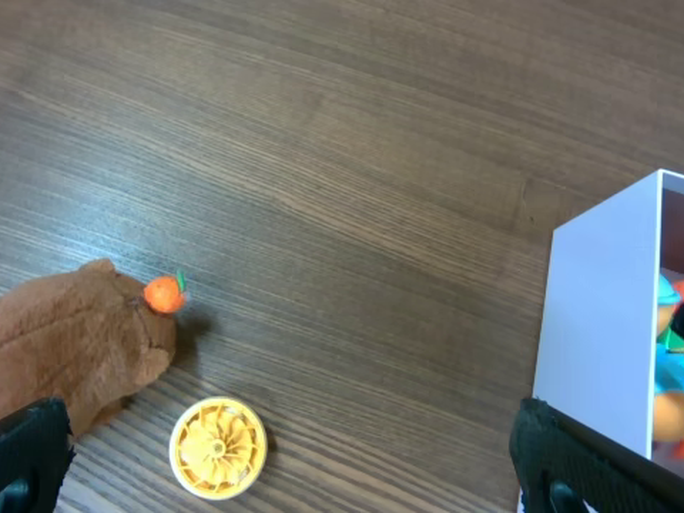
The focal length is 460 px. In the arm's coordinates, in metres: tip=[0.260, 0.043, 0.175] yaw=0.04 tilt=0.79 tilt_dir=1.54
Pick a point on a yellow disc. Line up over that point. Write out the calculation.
Yellow disc: at (217, 446)
Spot straight below the gripper: (264, 418)
Offset right in the image ≈ -0.025 m
Offset up in the image ≈ -0.015 m
Image right, in the arm's axes = (cos(yaw), sin(yaw)) = (cos(0.04), sin(0.04)) = (0.999, 0.040)
Image up, in the arm's axes = (-sin(yaw), cos(yaw)) = (-0.040, 0.999)
Move = offset right · image right + offset up · image up = -0.025 · (0.999, 0.040) + (-0.015) · (-0.040, 0.999) = (-0.024, -0.016) m
Goal = tip + move = (0.260, 0.043) + (-0.024, -0.016) = (0.236, 0.027) m
Length of the move = √((-0.024)² + (-0.016)²) = 0.029 m
Lined up to begin with (within 0.02 m)? 0.029 ≥ 0.02, so no
